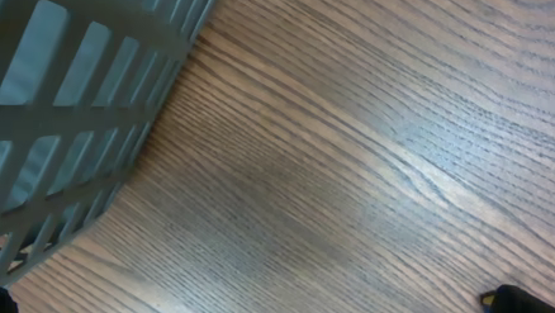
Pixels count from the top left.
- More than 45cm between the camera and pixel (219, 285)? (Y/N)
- N.
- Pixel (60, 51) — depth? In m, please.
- 0.101m.
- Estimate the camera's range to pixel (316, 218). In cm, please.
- 25.2cm.
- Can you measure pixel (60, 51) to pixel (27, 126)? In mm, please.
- 22mm.
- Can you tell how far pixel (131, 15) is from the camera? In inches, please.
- 4.9in.
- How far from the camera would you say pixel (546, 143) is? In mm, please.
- 239mm.
